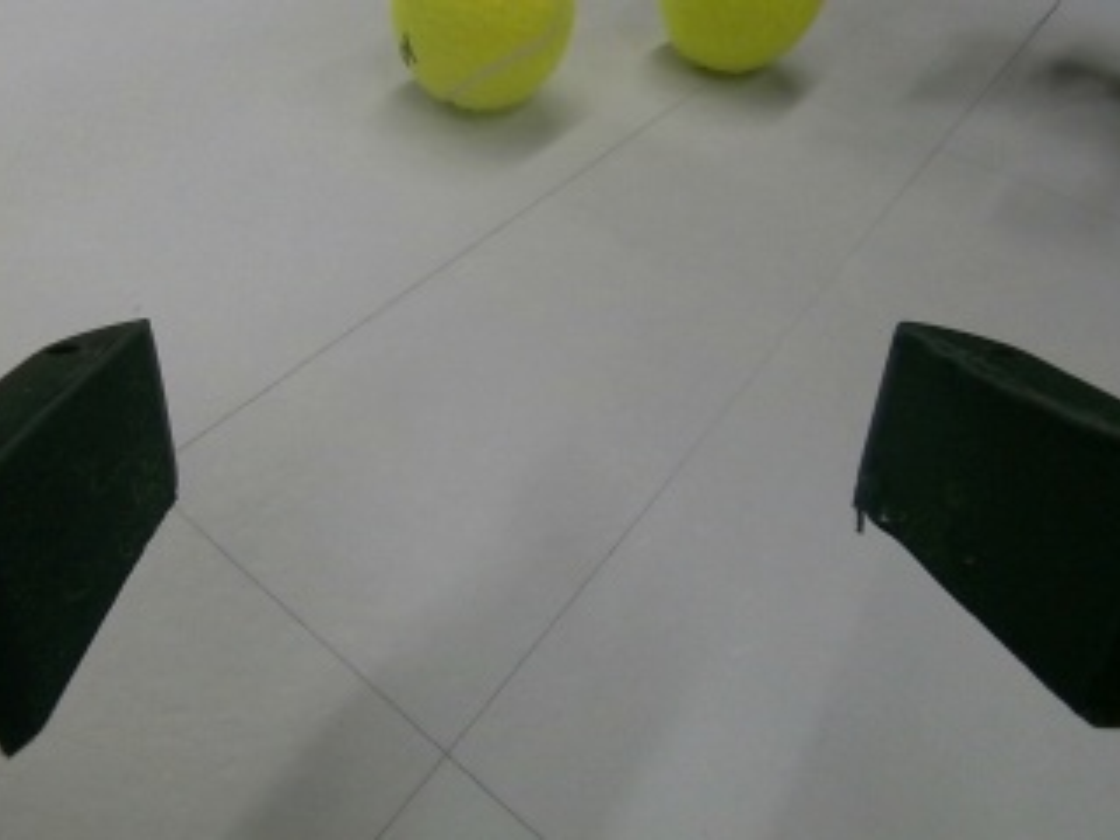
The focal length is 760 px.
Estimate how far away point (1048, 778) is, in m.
0.14
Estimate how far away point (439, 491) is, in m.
0.18
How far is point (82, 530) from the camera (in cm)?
7.7
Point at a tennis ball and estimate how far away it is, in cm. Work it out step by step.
Pixel: (481, 47)
Edge pixels: (404, 56), (558, 56)
Span in the image = 558 - 404 = 154 px
True span ≈ 5.5 cm
Distance = focal length · true span / span in the image = 760 · 5.5 / 154 = 27.1 cm
